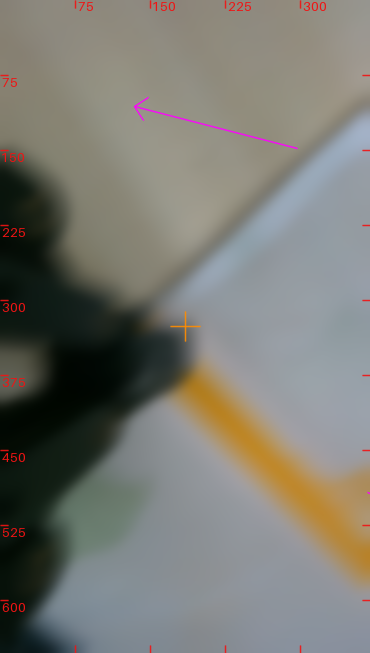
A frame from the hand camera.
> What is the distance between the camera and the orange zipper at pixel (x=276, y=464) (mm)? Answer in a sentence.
The camera sees the orange zipper at pixel (x=276, y=464) at a depth of 131 millimeters.
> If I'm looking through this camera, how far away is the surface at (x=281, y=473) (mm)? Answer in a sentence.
Looking through the camera, the surface at (x=281, y=473) is about 132 millimeters away.
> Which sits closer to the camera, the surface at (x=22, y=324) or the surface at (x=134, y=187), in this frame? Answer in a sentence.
The nearer to the camera, of the surface at (x=22, y=324) and the surface at (x=134, y=187), is the surface at (x=22, y=324).
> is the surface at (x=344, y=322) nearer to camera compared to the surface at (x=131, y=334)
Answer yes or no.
No.
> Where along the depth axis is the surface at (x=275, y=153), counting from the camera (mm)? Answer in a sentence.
Along the camera's viewing axis, the surface at (x=275, y=153) is 114 millimeters out.
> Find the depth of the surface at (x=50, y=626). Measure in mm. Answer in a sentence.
The surface at (x=50, y=626) appears at a camera distance of 107 millimeters.
